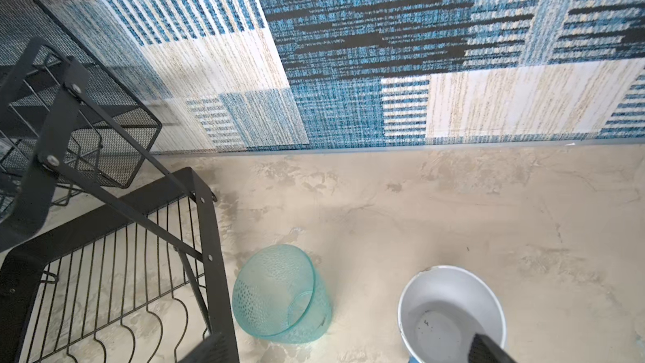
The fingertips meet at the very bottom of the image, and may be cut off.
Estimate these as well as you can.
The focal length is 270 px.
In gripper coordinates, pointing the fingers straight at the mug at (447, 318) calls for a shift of 11.1 centimetres right and 16.2 centimetres down.
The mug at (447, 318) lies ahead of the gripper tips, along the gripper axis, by 15.8 centimetres.
